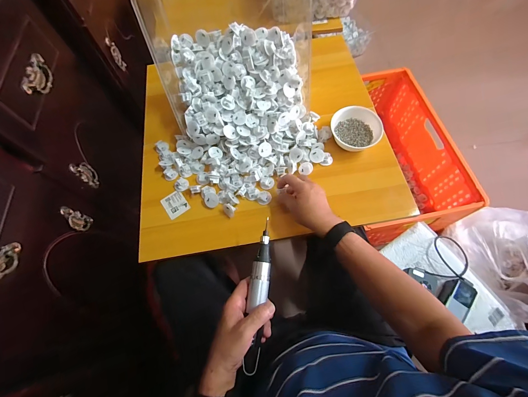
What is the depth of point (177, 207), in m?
0.602
